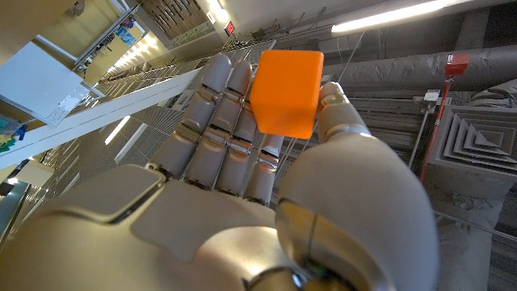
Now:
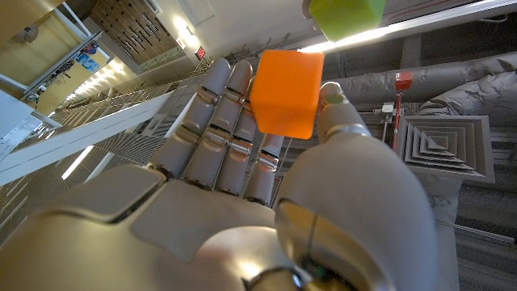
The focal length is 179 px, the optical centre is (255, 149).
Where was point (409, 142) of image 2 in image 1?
[452, 136]
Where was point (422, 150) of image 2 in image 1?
[466, 146]
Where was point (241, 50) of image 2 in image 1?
[271, 26]
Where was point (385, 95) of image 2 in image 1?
[431, 81]
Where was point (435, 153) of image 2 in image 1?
[482, 151]
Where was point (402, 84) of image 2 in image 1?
[454, 69]
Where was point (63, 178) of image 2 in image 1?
[106, 143]
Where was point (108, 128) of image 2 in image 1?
[143, 100]
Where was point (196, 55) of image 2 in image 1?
[225, 31]
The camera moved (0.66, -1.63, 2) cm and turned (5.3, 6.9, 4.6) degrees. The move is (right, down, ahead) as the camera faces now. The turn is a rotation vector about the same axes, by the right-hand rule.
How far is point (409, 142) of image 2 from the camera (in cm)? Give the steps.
Match in image 1: (452, 136)
Lens distortion: small
With the camera's turn undone = (452, 136) rotated by (-5.3, -6.9, -4.6) degrees = (408, 140)
Shift in y = 140 - 142 = -2 px, too small to triangulate
Depth ≈ 134.8 cm
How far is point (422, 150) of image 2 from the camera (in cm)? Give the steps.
Match in image 1: (466, 146)
Lens distortion: small
With the camera's turn undone = (466, 146) rotated by (-5.3, -6.9, -4.6) degrees = (420, 148)
Shift in x = 420 - 422 = -2 px, too small to triangulate
Depth ≈ 126.7 cm
